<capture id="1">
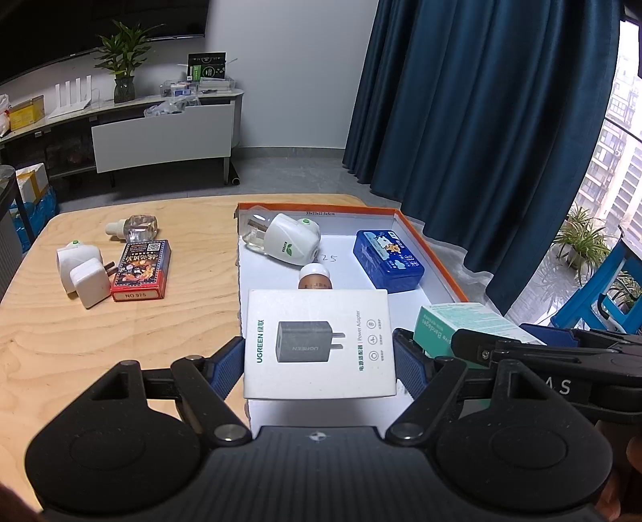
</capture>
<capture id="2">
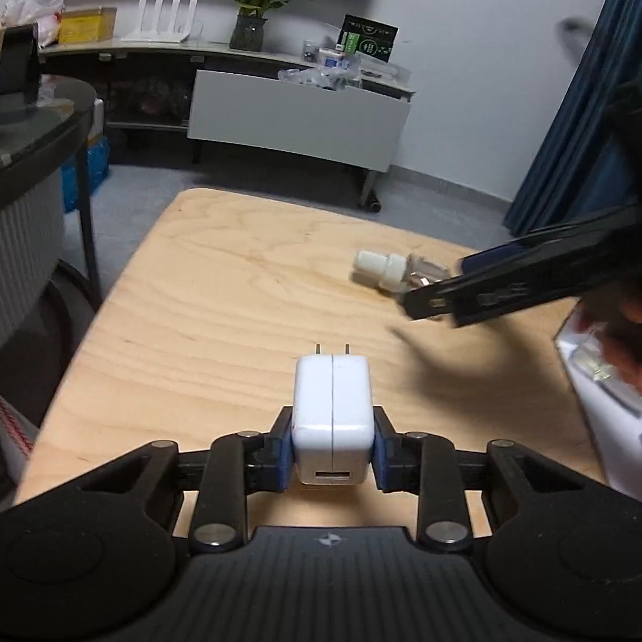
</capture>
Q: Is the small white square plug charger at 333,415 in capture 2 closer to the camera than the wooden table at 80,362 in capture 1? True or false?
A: True.
